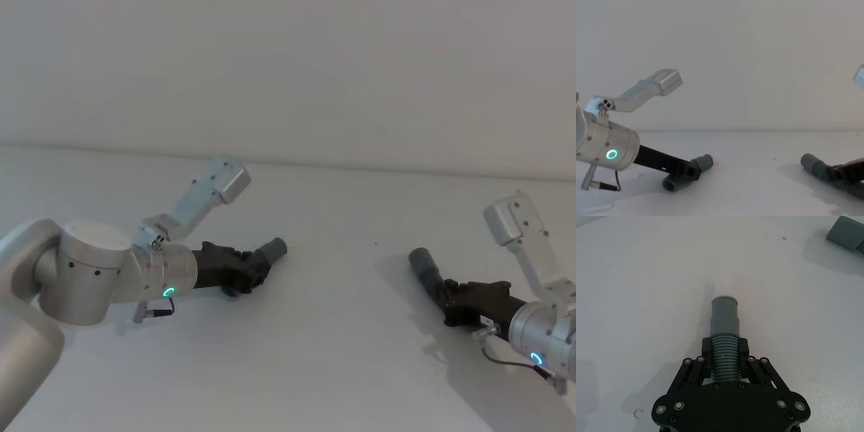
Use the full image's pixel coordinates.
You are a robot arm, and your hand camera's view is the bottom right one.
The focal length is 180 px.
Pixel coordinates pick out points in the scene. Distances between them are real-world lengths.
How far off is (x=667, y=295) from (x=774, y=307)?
0.111 meters

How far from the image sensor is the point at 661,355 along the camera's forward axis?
166mm

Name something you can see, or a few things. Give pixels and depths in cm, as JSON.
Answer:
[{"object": "pipe", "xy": [724, 366], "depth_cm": 14.2}, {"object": "cuff", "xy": [725, 312], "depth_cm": 16.1}]

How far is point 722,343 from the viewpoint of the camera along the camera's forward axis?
149mm

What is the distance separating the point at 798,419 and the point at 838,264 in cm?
21.8

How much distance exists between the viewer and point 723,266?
0.617 feet

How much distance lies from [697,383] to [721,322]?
5.7 centimetres

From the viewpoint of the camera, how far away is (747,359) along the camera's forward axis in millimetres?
140

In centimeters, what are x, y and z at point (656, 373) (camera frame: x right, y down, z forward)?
(-5.7, 4.4, 15.9)

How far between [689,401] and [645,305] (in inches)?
4.80

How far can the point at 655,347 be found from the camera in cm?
16.8

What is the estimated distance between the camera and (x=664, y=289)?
0.190 meters

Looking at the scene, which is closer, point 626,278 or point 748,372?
point 748,372

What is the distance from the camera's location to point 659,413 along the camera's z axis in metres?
0.091

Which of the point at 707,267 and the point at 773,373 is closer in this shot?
the point at 773,373

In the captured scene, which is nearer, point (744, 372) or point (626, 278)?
point (744, 372)

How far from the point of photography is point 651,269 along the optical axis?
198 millimetres

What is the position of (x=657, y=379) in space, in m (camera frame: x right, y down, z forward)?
(-0.055, 0.049, 0.158)
